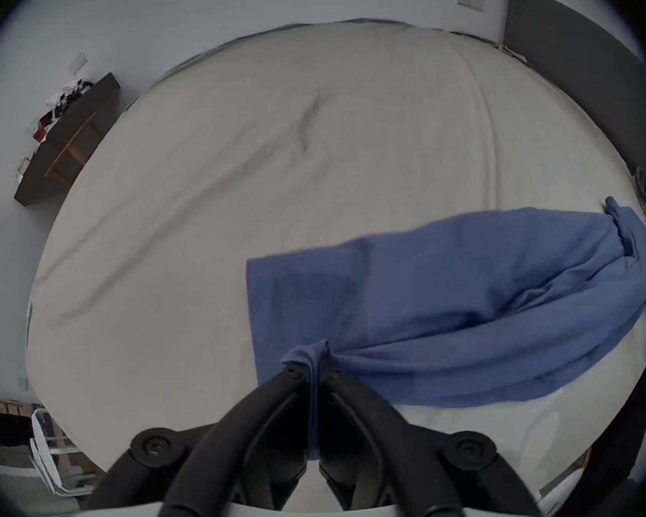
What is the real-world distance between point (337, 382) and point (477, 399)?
0.12m

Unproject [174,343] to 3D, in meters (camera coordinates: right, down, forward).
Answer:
(-0.124, 0.071, 0.149)

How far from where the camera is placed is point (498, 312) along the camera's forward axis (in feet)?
0.41

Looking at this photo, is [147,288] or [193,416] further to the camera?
[147,288]

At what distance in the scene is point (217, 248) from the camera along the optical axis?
180mm

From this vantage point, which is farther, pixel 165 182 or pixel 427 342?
pixel 165 182

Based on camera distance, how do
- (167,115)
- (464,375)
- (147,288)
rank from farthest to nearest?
(167,115)
(147,288)
(464,375)

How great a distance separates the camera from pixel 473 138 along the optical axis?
0.20m

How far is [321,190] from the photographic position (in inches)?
7.48

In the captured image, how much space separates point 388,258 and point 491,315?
0.293ft

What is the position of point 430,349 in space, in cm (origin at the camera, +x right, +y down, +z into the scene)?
(6.8, 5.6, 12.0)

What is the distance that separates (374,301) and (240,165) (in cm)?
19.7

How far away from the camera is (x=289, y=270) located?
0.16m

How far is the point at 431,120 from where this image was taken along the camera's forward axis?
0.22 metres

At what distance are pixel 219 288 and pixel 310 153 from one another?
0.16m

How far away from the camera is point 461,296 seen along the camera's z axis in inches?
5.15

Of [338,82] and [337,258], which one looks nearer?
[337,258]

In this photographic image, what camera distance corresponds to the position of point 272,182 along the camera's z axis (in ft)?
0.66

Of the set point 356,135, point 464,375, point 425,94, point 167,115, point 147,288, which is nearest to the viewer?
point 464,375

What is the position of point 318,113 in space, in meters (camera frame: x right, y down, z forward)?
(-0.004, -0.186, 0.245)

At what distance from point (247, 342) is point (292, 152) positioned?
0.19 m

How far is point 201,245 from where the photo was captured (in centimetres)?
18.3

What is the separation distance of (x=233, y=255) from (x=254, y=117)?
21.7 cm
